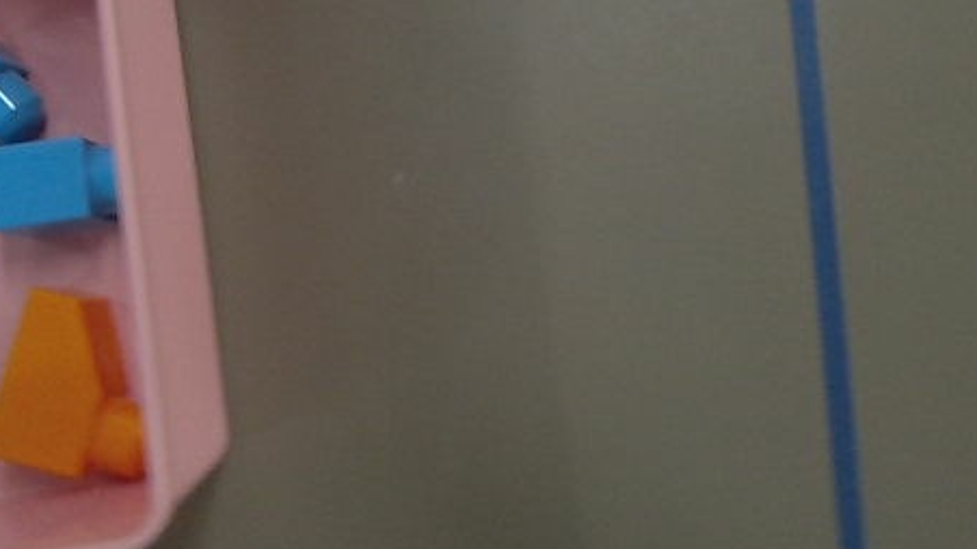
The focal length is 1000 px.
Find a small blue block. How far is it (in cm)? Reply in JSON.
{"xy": [44, 184], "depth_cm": 37.1}
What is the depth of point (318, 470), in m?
0.389
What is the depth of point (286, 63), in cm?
40.8
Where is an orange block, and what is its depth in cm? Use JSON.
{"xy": [68, 418], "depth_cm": 36.2}
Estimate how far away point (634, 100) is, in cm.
40.0
